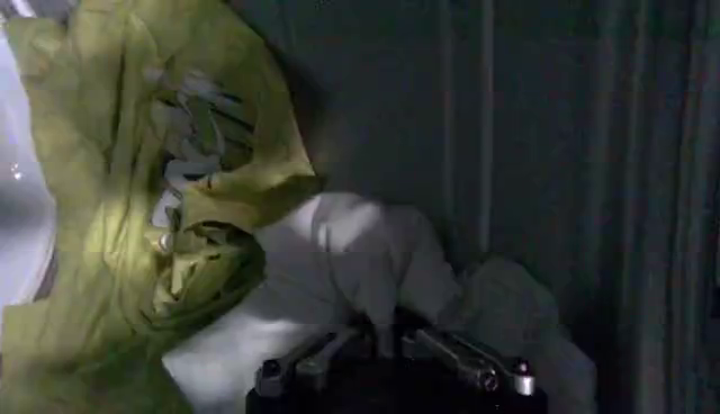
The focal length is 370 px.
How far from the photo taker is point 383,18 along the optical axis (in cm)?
20.2

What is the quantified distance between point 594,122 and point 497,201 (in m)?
0.058

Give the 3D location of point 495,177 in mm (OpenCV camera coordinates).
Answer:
(71, -16, 194)

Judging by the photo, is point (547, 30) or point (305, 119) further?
point (305, 119)

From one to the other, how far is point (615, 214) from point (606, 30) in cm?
7.7

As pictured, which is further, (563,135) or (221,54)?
(221,54)

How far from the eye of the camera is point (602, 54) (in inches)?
5.92

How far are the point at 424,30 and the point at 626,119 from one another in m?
0.102

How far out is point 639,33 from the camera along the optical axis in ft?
0.463

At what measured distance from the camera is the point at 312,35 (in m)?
0.235

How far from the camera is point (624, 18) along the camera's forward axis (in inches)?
5.62

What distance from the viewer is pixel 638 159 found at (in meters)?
0.153

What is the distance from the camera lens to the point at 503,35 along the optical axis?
0.169 metres

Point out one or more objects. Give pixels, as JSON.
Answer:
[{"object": "clothes", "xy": [349, 264]}]

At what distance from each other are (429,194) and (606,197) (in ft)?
0.289

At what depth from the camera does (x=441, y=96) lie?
198 millimetres

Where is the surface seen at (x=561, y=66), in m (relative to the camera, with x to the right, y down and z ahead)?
(0.087, -0.061, 0.160)

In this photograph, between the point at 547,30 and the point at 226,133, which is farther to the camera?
the point at 226,133
